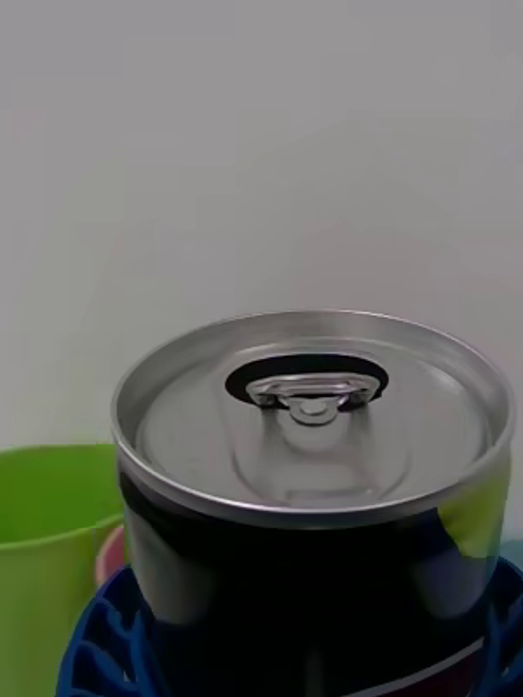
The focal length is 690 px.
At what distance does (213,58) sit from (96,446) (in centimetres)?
29.6

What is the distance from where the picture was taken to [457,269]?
0.395 m

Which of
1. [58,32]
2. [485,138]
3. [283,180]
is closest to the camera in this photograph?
[485,138]

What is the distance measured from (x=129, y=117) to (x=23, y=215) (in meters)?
0.136

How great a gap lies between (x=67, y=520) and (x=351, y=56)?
1.287 ft

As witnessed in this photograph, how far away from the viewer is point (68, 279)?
551 mm

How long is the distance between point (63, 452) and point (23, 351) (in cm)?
10.7

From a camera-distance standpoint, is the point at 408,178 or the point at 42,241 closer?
the point at 408,178

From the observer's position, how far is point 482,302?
0.392 m

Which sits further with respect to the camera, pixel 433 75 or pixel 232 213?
pixel 232 213

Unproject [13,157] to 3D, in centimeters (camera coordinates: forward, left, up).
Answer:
(55.5, 19.7, 15.2)

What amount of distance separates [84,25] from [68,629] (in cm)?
40.6

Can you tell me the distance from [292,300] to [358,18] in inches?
7.01

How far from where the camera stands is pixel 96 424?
56.8 cm

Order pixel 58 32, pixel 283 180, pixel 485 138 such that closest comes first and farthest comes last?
pixel 485 138
pixel 283 180
pixel 58 32

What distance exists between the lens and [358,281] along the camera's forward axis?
1.396 feet

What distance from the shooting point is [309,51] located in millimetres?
419

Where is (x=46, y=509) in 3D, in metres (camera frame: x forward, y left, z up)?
(0.539, 0.164, -0.124)

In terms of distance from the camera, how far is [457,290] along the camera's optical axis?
0.397 m

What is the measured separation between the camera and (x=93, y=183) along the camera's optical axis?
0.517 metres

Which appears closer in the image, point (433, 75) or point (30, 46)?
point (433, 75)

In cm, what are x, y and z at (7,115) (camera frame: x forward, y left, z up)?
(54.9, 19.9, 18.3)

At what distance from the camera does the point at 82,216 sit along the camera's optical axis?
530 mm
